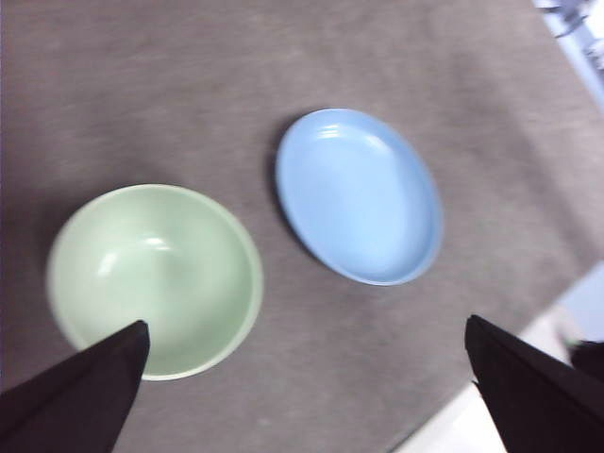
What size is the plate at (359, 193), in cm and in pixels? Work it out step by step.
Real size ≈ 20.4 cm
Edge pixels: (301, 117), (415, 277)
Size in the image = √((415 - 301)² + (277 - 117)²) = 196 px
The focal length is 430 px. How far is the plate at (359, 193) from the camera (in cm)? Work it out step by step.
Depth = focal length · real size / size in the image = 430 · 20.4 / 196 = 44.8 cm
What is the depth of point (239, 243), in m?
0.343
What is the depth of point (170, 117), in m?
0.402
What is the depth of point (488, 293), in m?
0.521
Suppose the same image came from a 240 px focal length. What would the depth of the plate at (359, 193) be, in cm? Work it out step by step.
Depth = focal length · real size / size in the image = 240 · 20.4 / 196 = 25.0 cm
